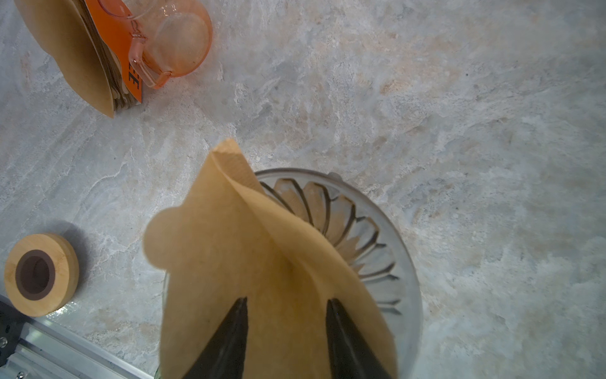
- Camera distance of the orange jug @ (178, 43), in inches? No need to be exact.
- Looks like 12 in.
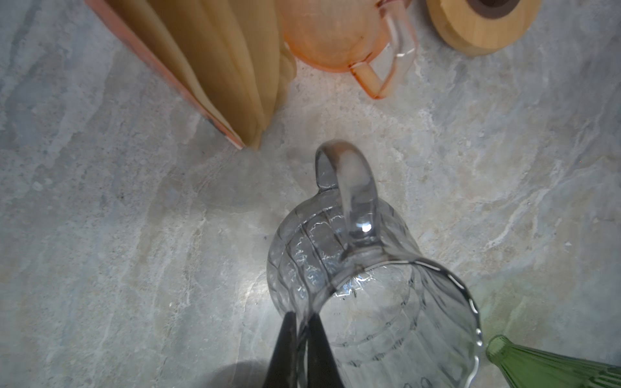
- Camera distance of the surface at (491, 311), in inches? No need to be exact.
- Looks like 9 in.
